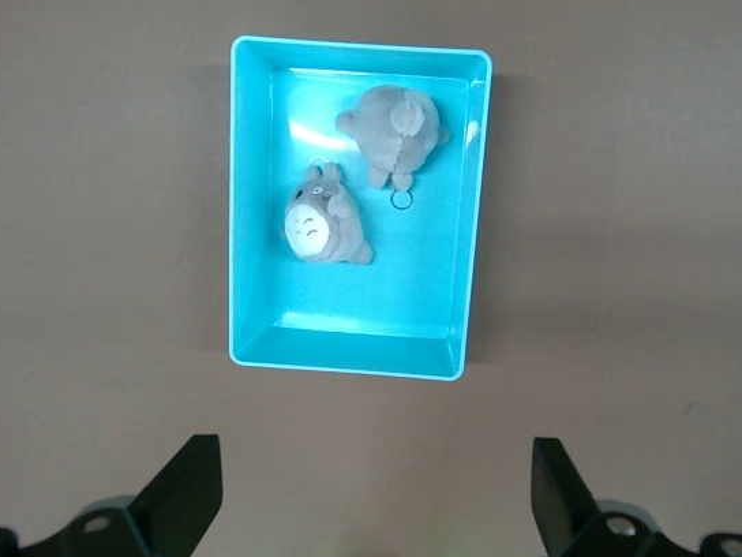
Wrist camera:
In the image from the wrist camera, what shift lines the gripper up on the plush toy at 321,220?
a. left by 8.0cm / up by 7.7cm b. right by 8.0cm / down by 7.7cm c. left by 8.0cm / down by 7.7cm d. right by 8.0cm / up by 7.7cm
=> a
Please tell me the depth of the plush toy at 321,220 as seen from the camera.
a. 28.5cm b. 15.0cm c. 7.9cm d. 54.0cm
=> d
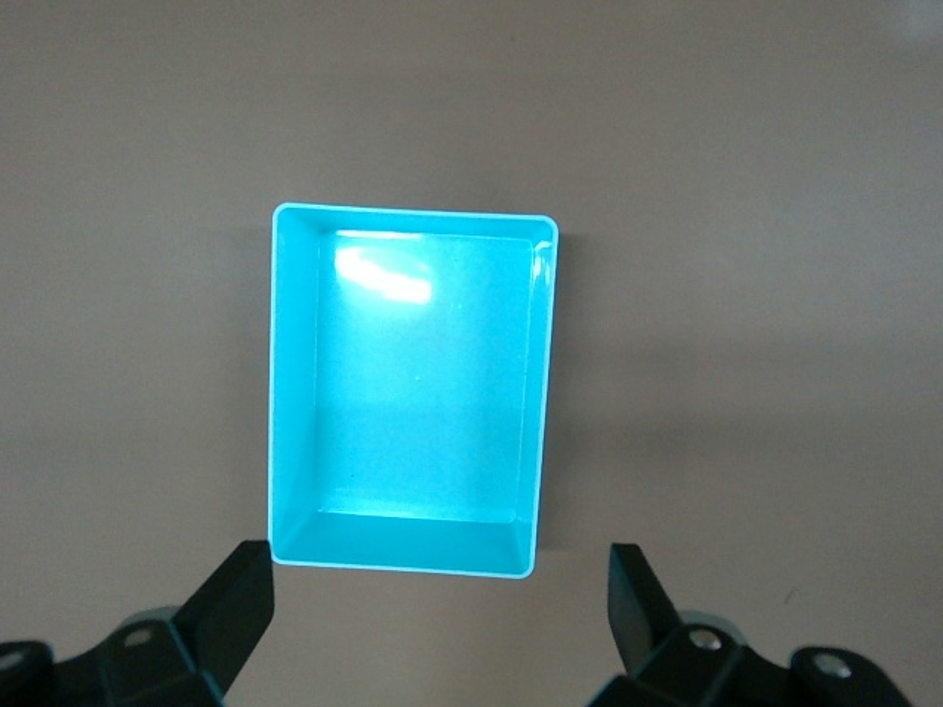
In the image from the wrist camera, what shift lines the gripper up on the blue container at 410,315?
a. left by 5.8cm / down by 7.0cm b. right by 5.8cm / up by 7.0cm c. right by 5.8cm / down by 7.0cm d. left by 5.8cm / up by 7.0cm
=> d
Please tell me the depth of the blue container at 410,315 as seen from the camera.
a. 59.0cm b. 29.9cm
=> a
